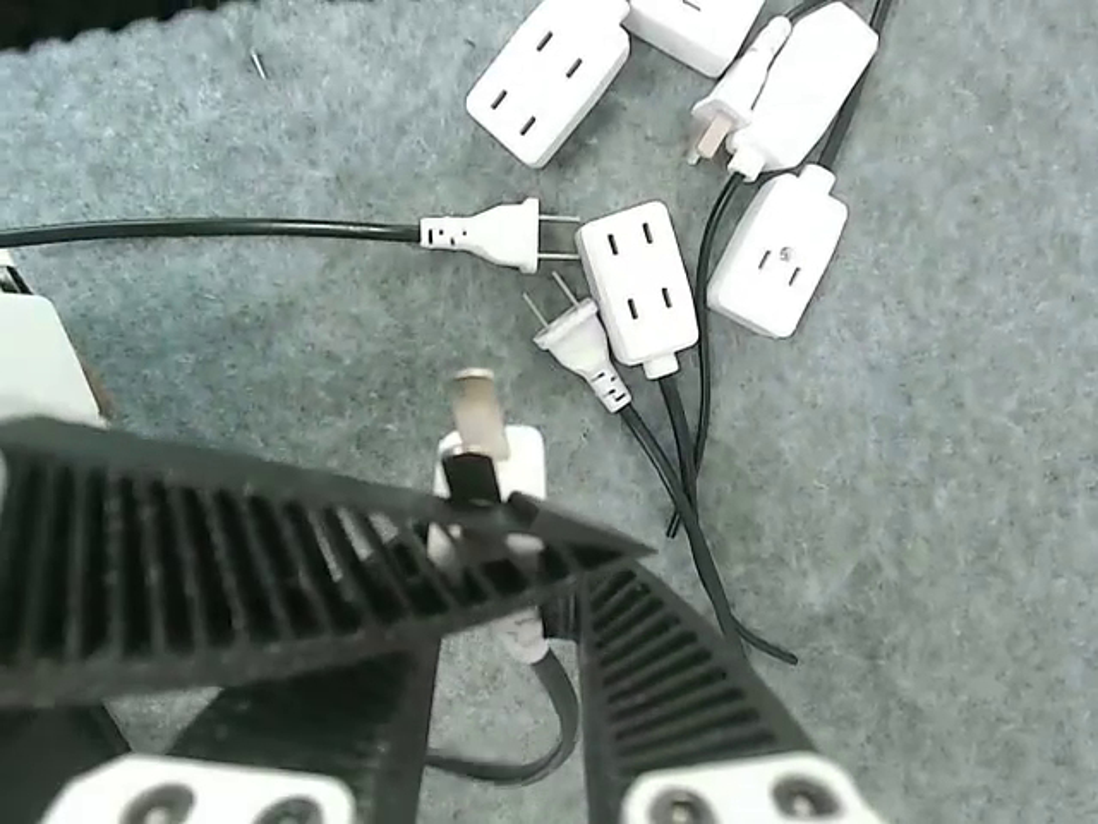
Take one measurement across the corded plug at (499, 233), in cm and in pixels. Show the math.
True span ≈ 1.9 cm
Endpoints: (495, 208), (506, 267)
Span in pixels = √((506 − 495)² + (267 − 208)²) = 60 px
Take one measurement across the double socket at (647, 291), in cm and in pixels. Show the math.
True span ≈ 3.1 cm
Endpoints: (598, 305), (686, 280)
Span in pixels = √((686 − 598)² + (305 − 280)²) = 91 px
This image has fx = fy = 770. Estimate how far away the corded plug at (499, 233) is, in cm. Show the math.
Distance from the camera = focal length × true span ÷ span in pixels = 770 × 1.9 ÷ 60 = 24.4 cm
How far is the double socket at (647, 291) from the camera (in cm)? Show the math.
Distance from the camera = focal length × true span ÷ span in pixels = 770 × 3.1 ÷ 91 = 26.2 cm
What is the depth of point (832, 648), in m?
0.29
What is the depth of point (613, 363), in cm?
27.5
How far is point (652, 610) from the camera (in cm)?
10.8
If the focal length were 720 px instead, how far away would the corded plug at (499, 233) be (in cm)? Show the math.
Distance from the camera = focal length × true span ÷ span in pixels = 720 × 1.9 ÷ 60 = 22.8 cm
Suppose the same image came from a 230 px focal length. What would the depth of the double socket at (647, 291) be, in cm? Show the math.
Distance from the camera = focal length × true span ÷ span in pixels = 230 × 3.1 ÷ 91 = 7.8 cm
